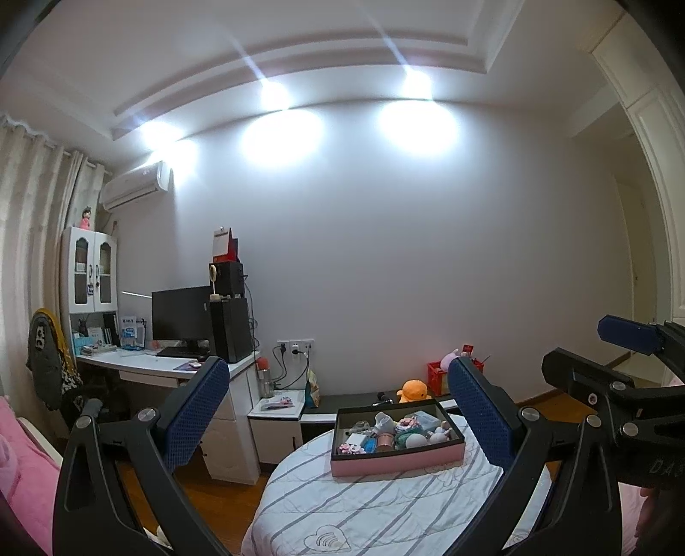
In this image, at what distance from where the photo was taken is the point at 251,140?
1.782m

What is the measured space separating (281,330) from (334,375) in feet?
1.487

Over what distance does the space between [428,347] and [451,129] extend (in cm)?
166.9

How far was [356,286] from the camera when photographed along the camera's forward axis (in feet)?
5.487

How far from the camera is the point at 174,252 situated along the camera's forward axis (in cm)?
177.2

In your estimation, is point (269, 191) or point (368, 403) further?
point (269, 191)

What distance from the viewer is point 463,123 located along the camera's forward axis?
66.84 inches

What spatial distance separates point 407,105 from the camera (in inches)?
68.15

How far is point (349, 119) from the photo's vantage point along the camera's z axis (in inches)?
68.76

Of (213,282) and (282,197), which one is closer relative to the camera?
(213,282)

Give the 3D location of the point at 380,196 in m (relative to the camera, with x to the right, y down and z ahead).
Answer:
(0.295, -0.572, 1.697)

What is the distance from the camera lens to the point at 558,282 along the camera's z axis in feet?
5.211

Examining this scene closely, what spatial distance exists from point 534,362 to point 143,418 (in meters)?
2.296

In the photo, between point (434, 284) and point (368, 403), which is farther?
point (434, 284)

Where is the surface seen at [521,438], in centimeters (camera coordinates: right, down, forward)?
(5.6, 4.7, 5.4)

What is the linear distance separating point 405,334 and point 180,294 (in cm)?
153.5

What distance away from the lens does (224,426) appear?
113.3 centimetres

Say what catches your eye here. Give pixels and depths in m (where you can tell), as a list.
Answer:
- orange plush toy (413, 391): 1.331 m
- white bedside cabinet (276, 413): 1.303 m
- striped white cloth (368, 508)
- monitor (182, 318): 1.559 m
